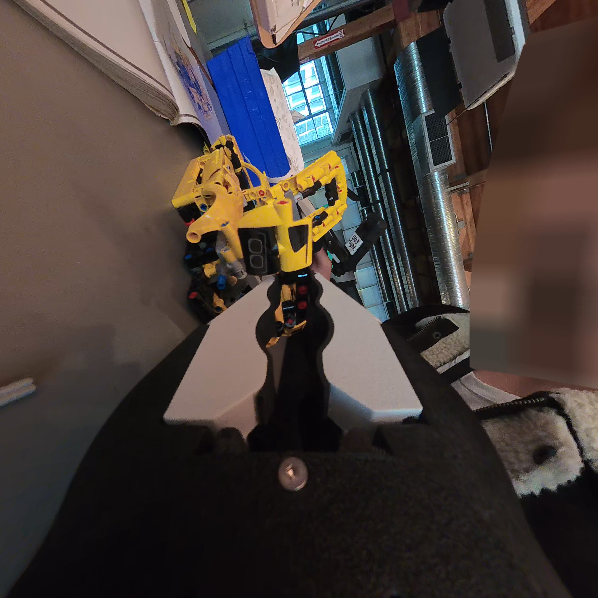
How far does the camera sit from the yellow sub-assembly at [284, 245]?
The depth is 11.6 centimeters.

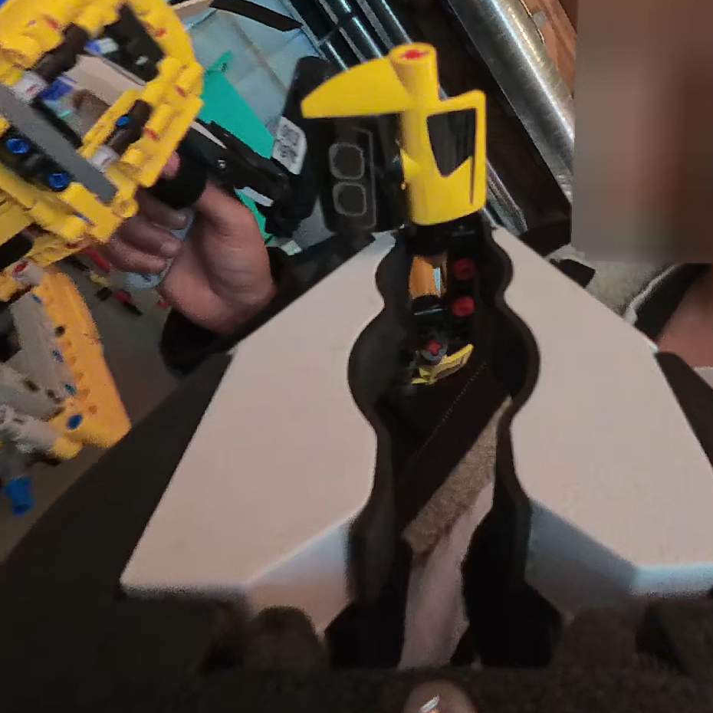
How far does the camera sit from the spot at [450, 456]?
The depth is 39.4 centimeters.

